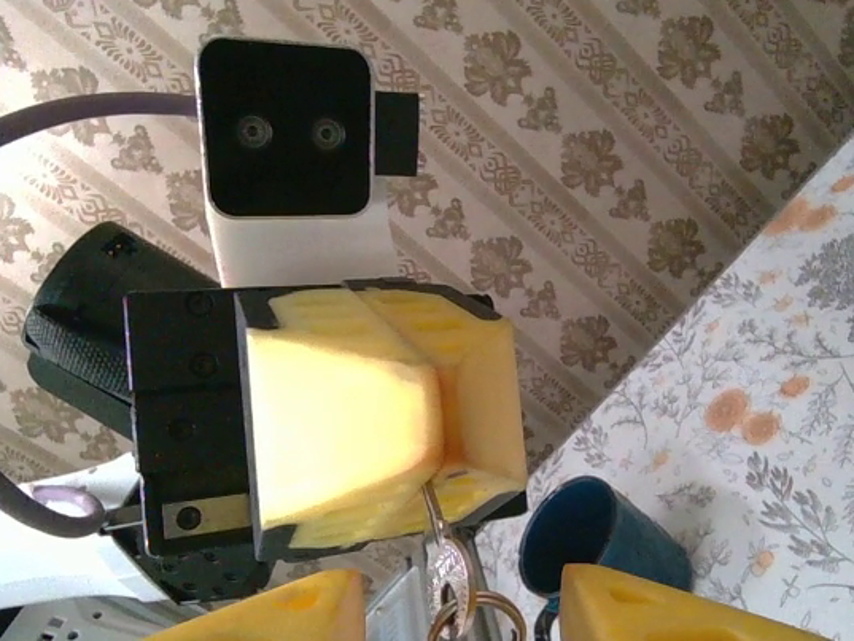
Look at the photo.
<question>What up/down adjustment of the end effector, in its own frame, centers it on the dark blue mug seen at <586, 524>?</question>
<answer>down 234 mm</answer>
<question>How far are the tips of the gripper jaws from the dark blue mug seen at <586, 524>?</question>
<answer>391 mm</answer>
